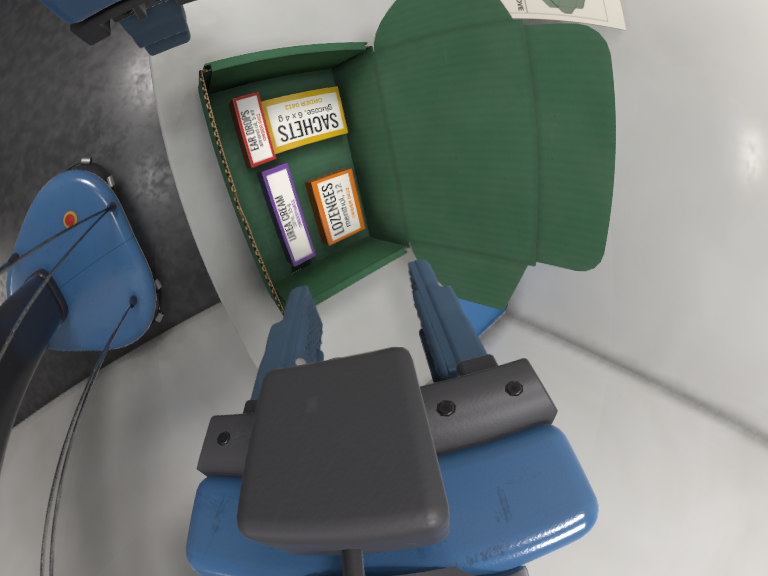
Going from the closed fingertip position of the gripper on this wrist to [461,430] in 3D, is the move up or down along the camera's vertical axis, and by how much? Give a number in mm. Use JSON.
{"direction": "down", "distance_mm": 28}

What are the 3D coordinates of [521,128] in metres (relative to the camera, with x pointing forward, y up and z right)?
(0.184, 0.122, 0.105)

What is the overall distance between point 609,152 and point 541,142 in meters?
0.05

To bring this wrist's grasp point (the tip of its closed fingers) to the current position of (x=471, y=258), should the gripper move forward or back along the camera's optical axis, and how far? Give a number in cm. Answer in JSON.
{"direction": "forward", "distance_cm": 12.7}

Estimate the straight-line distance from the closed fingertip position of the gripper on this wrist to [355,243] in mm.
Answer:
211

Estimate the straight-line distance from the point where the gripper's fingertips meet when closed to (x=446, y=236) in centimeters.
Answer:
16.3

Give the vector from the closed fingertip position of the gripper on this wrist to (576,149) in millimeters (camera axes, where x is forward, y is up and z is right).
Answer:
(7, 105, 153)

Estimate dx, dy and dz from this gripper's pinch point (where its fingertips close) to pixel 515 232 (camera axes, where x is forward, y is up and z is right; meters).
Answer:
(0.080, 0.053, 0.128)

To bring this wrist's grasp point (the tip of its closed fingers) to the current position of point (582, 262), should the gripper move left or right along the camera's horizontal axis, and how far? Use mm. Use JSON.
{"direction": "right", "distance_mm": 180}

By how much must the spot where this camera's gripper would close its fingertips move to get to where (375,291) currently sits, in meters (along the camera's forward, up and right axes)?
(0.262, -0.001, -0.001)

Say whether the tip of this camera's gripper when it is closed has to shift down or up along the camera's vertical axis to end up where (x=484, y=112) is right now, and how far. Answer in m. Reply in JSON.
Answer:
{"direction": "up", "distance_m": 0.144}

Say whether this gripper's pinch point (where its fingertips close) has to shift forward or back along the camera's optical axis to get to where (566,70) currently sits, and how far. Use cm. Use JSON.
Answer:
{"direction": "back", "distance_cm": 2.3}

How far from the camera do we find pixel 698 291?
31.9 cm

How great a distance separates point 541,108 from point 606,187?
2.98 inches

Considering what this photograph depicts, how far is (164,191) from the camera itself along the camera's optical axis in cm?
80.5

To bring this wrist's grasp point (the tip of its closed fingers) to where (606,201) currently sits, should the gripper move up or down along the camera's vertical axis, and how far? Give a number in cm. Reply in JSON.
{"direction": "up", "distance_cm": 6.9}

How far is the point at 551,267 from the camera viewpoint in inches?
23.43

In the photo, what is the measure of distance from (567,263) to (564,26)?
0.630 ft

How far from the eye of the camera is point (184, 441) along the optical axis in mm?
521

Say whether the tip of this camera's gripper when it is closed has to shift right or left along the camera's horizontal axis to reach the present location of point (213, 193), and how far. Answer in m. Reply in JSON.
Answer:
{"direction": "left", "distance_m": 0.153}
